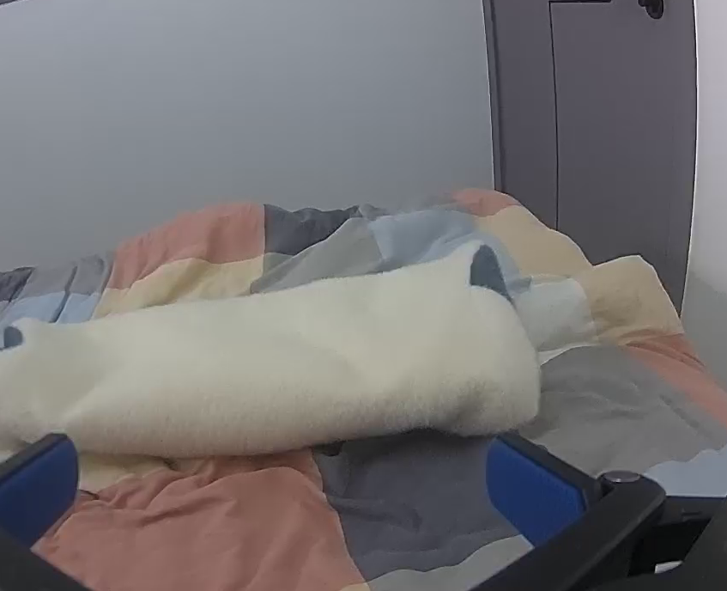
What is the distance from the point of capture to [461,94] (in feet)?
6.301

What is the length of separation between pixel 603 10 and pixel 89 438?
1.307 metres

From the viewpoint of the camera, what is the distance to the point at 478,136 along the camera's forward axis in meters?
1.988

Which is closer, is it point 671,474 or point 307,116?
point 671,474

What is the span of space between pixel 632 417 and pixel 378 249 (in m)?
0.416

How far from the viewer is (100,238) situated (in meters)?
1.824

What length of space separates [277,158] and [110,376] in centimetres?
147.4

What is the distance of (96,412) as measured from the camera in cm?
43.2

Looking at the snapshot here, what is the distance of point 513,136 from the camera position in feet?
6.090

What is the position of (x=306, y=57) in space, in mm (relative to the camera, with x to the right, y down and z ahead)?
(-155, -700, 1770)

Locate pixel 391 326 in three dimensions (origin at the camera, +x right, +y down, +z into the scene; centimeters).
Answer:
(2.2, 2.4, 48.8)

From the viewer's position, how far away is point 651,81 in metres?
1.130

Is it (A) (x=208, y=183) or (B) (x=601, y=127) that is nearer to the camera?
(B) (x=601, y=127)

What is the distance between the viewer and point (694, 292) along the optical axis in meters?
1.122

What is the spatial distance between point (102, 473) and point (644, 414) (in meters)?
0.417

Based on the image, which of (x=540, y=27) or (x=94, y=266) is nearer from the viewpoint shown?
(x=94, y=266)

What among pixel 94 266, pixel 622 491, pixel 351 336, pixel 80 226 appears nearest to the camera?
pixel 622 491

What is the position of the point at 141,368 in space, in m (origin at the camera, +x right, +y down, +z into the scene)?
(-0.173, 0.057, 0.473)

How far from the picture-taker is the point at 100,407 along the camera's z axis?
17.09 inches

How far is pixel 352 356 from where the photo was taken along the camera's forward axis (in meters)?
0.464

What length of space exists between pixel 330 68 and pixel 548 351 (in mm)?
1470

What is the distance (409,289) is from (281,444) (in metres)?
0.176

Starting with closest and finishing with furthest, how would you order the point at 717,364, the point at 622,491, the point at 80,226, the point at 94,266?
the point at 622,491 < the point at 94,266 < the point at 717,364 < the point at 80,226
